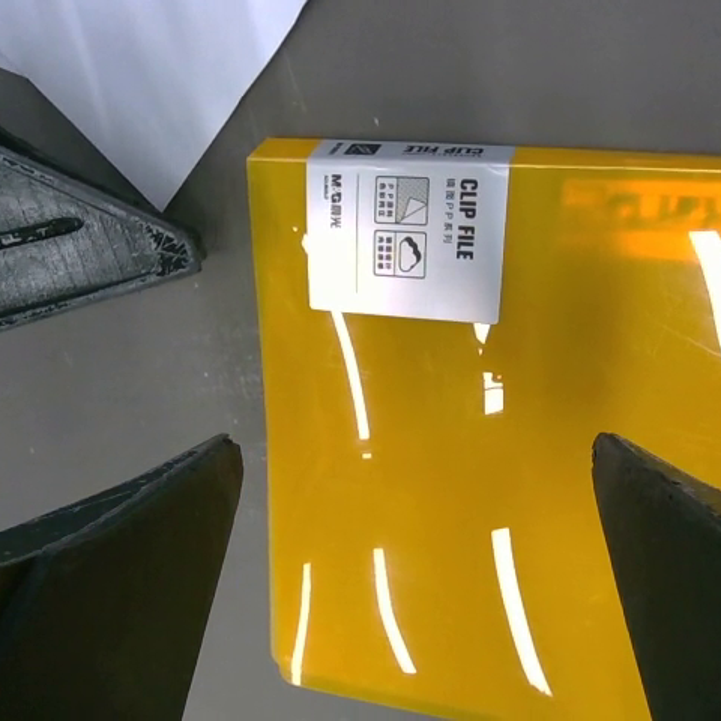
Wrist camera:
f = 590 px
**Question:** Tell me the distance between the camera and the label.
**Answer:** 20 cm

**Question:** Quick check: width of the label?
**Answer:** 7 cm

